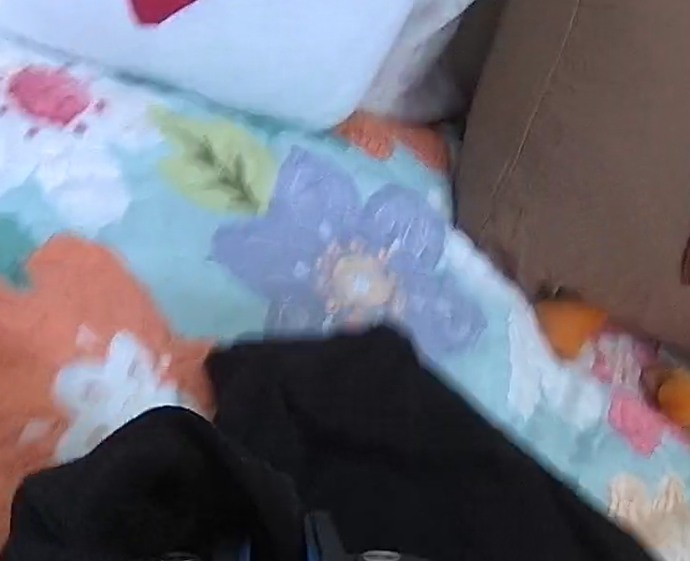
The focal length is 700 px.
> The surface at (650,280) or the surface at (282,46), farther from camera? Answer in a sentence.
That would be the surface at (650,280).
> Camera distance of the surface at (370,415)? Tell me briefly.
Maybe 26.1 centimetres.
> does the camera sit more than 80 centimetres from the surface at (517,299)
No.
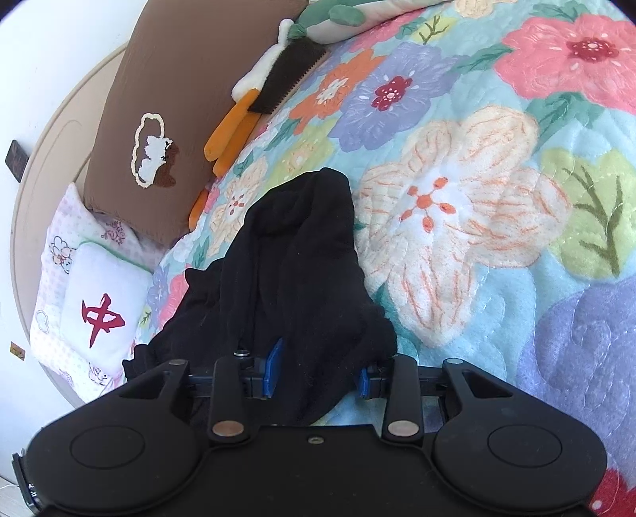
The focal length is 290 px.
> The surface at (451,145) or the surface at (450,287), farther from camera? Answer in a sentence.
That would be the surface at (451,145).
> Camera distance of the surface at (342,86)? Tell me briefly.
Maybe 33.7 centimetres.
> does the camera sit more than 7 centimetres from the surface at (453,230)
Yes.
